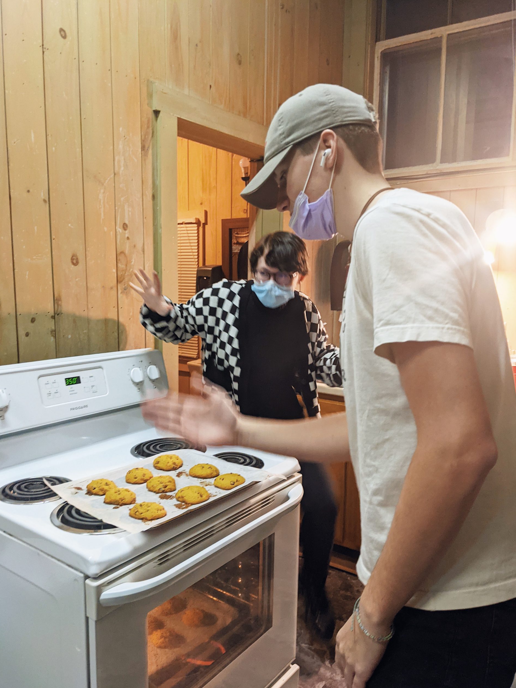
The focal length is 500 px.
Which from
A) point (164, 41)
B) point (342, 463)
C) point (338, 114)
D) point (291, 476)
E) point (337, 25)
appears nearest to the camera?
point (338, 114)

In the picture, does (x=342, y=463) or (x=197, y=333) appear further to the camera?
(x=342, y=463)

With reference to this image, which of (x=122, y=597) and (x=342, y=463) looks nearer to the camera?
(x=122, y=597)

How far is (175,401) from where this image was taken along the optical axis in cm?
122

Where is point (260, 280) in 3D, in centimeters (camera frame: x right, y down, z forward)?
(1, -25, 194)

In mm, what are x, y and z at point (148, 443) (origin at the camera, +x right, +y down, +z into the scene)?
(-318, 291, 1454)

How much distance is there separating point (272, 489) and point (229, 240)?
234 cm

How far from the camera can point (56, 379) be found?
4.59ft

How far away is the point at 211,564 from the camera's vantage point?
1.06 metres

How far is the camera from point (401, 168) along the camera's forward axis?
2.86 m

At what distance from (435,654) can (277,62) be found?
2488 millimetres

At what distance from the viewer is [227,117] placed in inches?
83.5

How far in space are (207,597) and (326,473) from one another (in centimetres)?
99

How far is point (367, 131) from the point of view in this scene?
773mm

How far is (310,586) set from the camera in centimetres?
212

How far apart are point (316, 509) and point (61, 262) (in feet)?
4.49

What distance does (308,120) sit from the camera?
777 mm

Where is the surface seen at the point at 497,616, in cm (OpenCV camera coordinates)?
(30, 34, 63)

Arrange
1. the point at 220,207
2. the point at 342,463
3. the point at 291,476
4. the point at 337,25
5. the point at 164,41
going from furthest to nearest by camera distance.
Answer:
the point at 220,207 > the point at 337,25 > the point at 342,463 > the point at 164,41 > the point at 291,476

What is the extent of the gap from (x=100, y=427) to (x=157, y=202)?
0.85 metres

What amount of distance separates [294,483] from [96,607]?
2.01 ft

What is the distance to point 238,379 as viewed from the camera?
1907 mm

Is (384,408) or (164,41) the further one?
(164,41)
